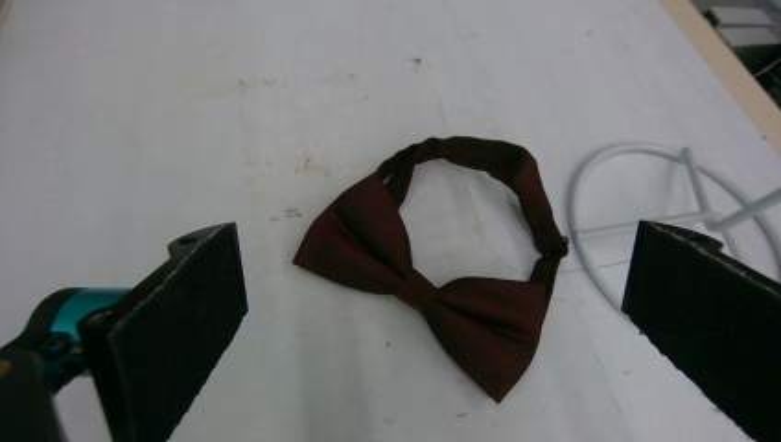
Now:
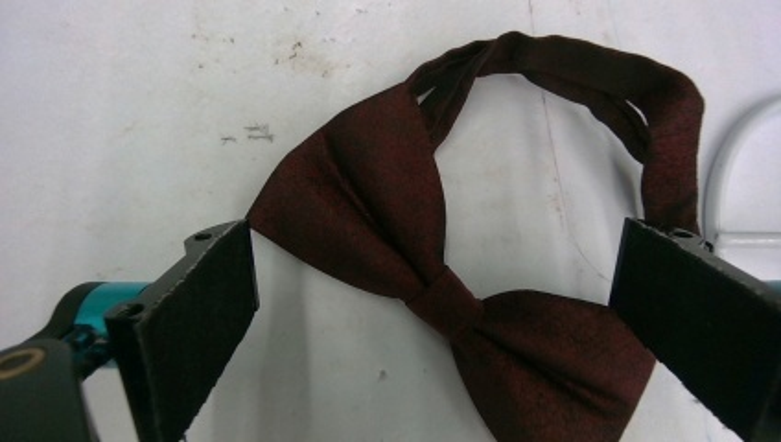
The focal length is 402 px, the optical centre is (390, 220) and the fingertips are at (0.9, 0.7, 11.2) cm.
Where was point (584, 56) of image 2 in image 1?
[473, 144]
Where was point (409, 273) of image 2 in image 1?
[393, 274]
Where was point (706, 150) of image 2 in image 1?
[564, 186]
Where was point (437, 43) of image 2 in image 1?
[390, 148]
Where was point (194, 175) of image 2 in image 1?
[257, 242]
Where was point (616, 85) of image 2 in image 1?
[495, 158]
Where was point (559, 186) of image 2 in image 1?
[477, 220]
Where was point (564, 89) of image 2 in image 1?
[470, 163]
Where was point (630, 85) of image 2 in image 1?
[502, 157]
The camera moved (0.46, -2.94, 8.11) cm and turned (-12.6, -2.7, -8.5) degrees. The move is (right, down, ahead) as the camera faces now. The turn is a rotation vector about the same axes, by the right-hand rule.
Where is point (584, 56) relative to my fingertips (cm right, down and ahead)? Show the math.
Same point in image 1: (473, 144)
Lens distortion: small
With the camera's turn undone = (473, 144) rotated by (12.6, 2.7, 8.5) degrees = (517, 62)
Disparity in x = 517 - 584 = -67 px
Pixels from centre = 517 - 390 = 127 px
Depth = (focal length × move right - pixels from centre × move ahead) / disparity = (402 × 0.46 - 127 × 8.11) / (-67) = (184.92 - 1029.97) / (-67) = -845.05 / (-67) = 12.6 cm
Right of the camera = (x - centre x) × depth / focal length = (584 - 390) × 12.6 / 402 = 6.1 cm
Down from the camera = (y - centre y) × depth / focal length = (56 - 220) × 12.6 / 402 = -5.1 cm
From the fingertips = (right, down, depth) - fingertips = (6.1, -5.1, 12.6) - (0.9, 0.7, 11.2) = (5.2, -5.8, 1.4) cm
If I closed now, would that point be between the fingertips? no
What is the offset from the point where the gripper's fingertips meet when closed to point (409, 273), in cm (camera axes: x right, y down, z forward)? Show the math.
Same point in image 1: (393, 274)
Lens distortion: small
With the camera's turn undone = (393, 274) rotated by (12.6, 2.7, 8.5) degrees = (410, 187)
Disparity in y = 187 - 273 = -86 px
Pixels from centre = 187 - 220 = -33 px
Depth = (focal length × move down - pixels from centre × move ahead) / disparity = (402 × (-2.94) - (-33) × 8.11) / (-86) = (-1181.88 - (-267.63)) / (-86) = -914.25 / (-86) = 10.6 cm
Right of the camera = (x - centre x) × depth / focal length = (409 - 390) × 10.6 / 402 = 0.5 cm
Down from the camera = (y - centre y) × depth / focal length = (273 - 220) × 10.6 / 402 = 1.4 cm
From the fingertips = (right, down, depth) - fingertips = (0.5, 1.4, 10.6) - (0.9, 0.7, 11.2) = (-0.4, 0.7, -0.6) cm
If I closed now, would that point be between the fingertips? yes
